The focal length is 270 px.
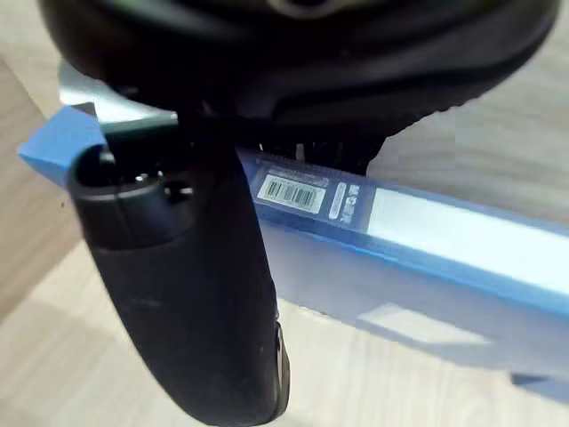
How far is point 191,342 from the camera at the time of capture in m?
0.059

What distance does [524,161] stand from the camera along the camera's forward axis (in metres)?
0.161

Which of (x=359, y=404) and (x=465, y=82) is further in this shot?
(x=359, y=404)

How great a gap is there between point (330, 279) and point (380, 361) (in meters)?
0.147

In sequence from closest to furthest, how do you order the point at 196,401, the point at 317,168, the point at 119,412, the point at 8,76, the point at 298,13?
the point at 298,13 → the point at 196,401 → the point at 317,168 → the point at 8,76 → the point at 119,412

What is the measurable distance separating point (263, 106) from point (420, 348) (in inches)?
10.24

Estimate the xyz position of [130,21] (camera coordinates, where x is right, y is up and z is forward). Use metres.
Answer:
(-0.024, 0.030, 0.040)

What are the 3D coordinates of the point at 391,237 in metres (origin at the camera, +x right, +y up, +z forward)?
(0.037, -0.008, 0.098)

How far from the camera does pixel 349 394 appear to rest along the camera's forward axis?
23.1 centimetres

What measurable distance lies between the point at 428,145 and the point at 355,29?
0.158 m

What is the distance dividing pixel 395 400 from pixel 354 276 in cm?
16.9

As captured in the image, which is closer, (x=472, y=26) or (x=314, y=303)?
(x=472, y=26)

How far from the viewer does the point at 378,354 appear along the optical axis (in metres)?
0.244

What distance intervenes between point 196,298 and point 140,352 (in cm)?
2.2

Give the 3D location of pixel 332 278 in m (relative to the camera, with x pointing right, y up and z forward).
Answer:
(0.023, -0.033, 0.144)

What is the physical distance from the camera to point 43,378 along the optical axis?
256 mm

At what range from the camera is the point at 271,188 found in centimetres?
11.0

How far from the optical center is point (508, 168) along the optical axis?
16.8 cm

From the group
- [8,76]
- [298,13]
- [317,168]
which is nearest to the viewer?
[298,13]

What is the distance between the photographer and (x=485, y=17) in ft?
0.135

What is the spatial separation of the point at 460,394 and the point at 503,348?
109 millimetres

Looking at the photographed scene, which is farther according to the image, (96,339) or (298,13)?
(96,339)

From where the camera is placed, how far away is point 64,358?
0.264 metres
